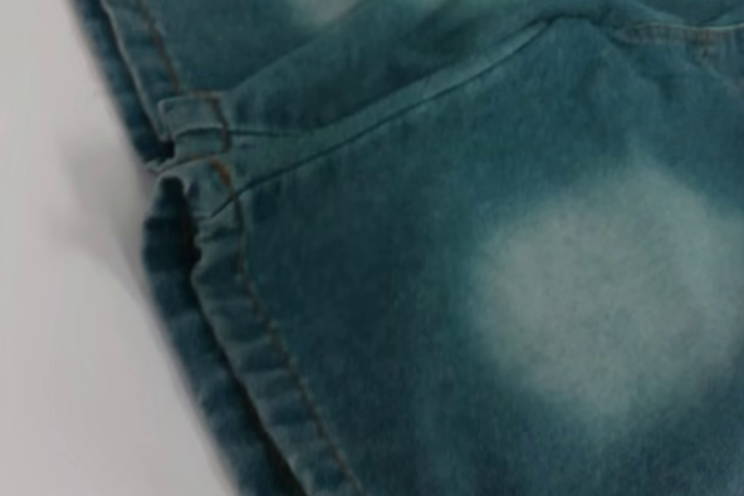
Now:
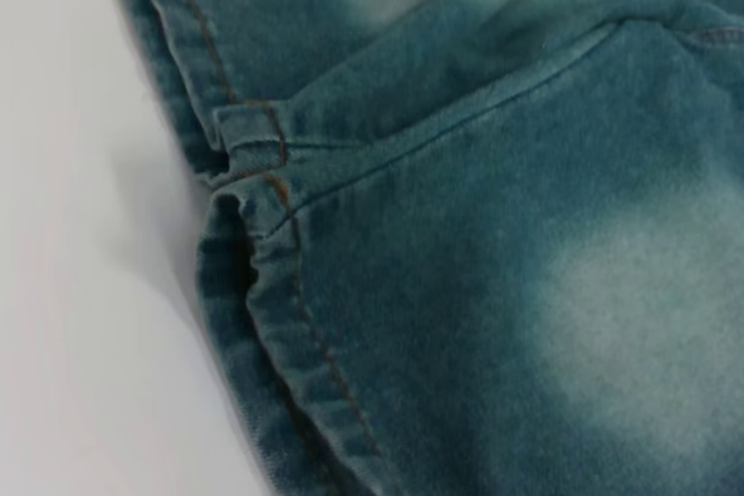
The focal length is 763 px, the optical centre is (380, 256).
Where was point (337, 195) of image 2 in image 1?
[280, 179]
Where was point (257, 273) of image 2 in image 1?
[200, 251]
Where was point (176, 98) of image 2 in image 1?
[126, 94]
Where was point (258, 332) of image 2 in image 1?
[202, 306]
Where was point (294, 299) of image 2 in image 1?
[238, 276]
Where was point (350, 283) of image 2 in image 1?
[292, 261]
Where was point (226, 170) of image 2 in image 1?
[172, 156]
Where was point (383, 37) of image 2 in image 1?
[322, 34]
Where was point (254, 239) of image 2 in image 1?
[198, 219]
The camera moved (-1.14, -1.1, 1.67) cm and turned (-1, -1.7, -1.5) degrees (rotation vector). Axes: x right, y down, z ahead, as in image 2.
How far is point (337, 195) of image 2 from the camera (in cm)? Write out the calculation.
In image 1: (280, 179)
Lens distortion: small
With the camera's turn undone = (280, 179) rotated by (1, 1.7, 1.5) degrees = (305, 164)
Disparity in x = 305 - 337 = -32 px
Pixels from centre = 305 - 380 = -75 px
Depth = (focal length × move right - pixels from centre × move ahead) / disparity = (763 × (-1.14) - (-75) × 1.67) / (-32) = (-869.82 - (-125.25)) / (-32) = -744.57 / (-32) = 23.3 cm
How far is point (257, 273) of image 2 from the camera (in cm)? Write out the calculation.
In image 1: (200, 251)
Lens distortion: small
With the camera's turn undone = (200, 251) rotated by (1, 1.7, 1.5) degrees = (224, 233)
Disparity in y = 233 - 273 = -40 px
Pixels from centre = 233 - 256 = -23 px
Depth = (focal length × move down - pixels from centre × move ahead) / disparity = (763 × (-1.1) - (-23) × 1.67) / (-40) = (-839.3 - (-38.41)) / (-40) = -800.89 / (-40) = 20.0 cm
